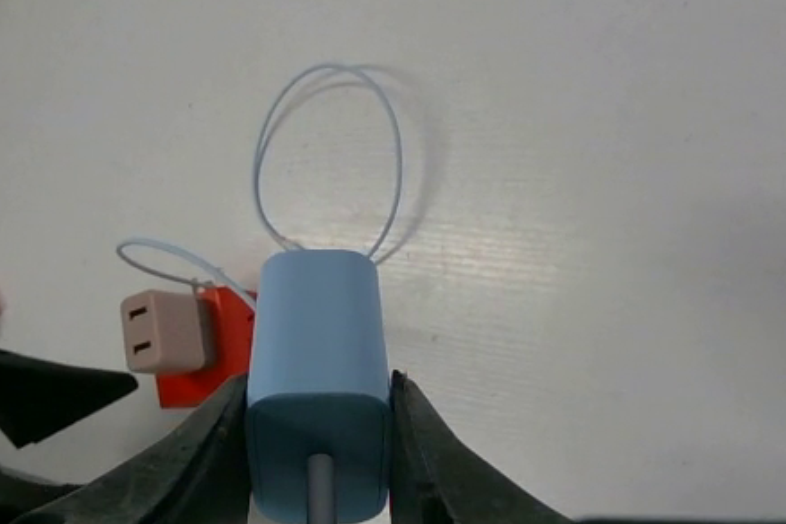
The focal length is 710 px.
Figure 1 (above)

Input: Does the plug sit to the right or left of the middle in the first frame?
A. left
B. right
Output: A
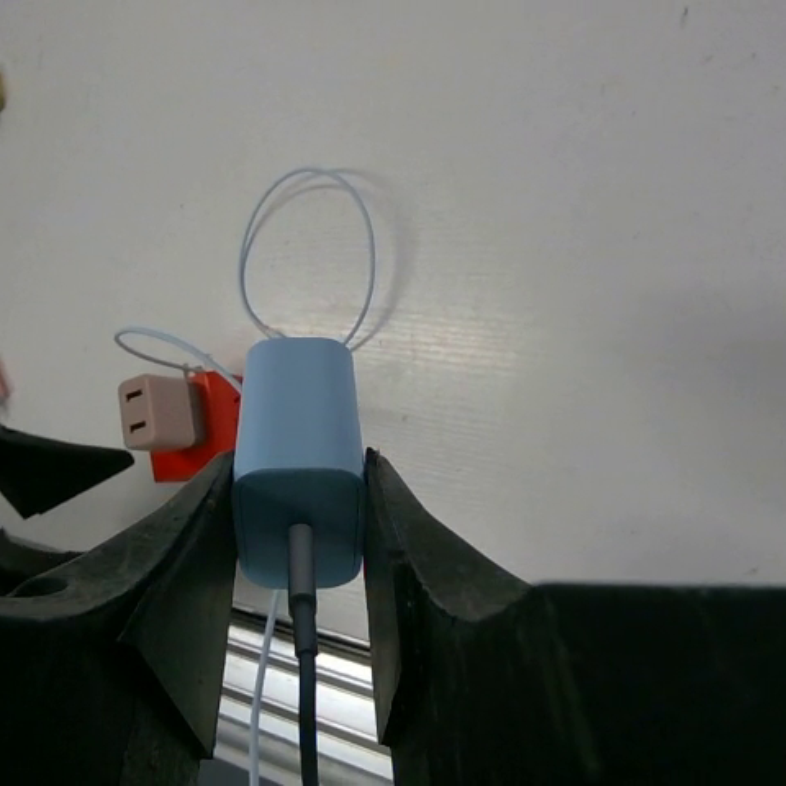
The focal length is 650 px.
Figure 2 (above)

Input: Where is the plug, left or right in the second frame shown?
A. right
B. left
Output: B
